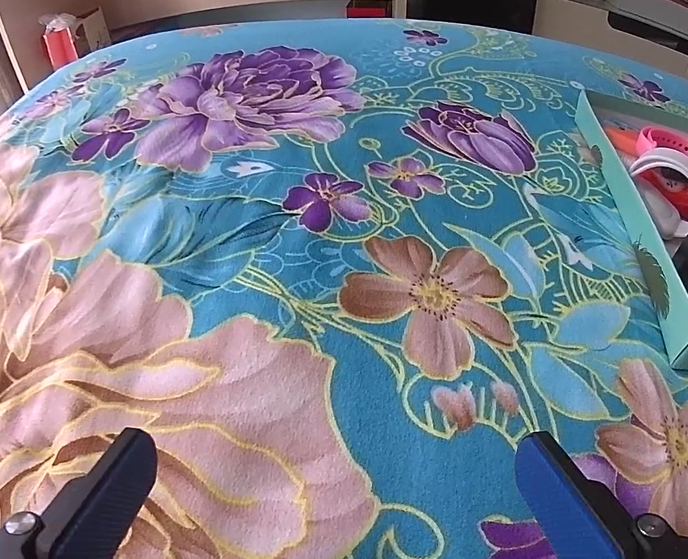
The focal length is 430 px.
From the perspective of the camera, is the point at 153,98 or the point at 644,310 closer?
the point at 644,310

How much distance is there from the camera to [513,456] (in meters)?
0.136

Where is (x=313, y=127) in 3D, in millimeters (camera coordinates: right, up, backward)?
(-21, 104, -281)

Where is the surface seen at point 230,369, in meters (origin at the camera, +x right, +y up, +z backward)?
(-0.044, -0.035, -0.163)

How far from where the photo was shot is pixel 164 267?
0.649 feet

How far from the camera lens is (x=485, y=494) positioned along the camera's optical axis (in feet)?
0.421

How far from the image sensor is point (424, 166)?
253 millimetres

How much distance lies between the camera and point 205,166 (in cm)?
25.6

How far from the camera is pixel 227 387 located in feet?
0.518

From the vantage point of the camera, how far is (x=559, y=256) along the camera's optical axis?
20.0 cm

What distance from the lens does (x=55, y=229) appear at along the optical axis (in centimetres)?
22.2

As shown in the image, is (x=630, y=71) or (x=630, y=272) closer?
(x=630, y=272)

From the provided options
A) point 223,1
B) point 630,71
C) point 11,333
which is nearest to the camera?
point 11,333

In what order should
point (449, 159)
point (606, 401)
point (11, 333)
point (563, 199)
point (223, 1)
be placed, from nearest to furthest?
point (606, 401)
point (11, 333)
point (563, 199)
point (449, 159)
point (223, 1)

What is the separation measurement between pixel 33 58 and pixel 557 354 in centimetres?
162.3

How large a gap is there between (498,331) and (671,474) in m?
0.100

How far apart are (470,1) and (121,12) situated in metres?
1.271

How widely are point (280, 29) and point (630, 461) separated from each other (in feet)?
1.628

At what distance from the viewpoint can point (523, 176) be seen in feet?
0.813

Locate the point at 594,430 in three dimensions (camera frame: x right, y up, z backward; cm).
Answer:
(9.8, -5.7, -14.0)

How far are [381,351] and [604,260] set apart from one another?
132 millimetres

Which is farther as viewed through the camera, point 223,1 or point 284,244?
point 223,1

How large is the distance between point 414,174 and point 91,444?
217mm
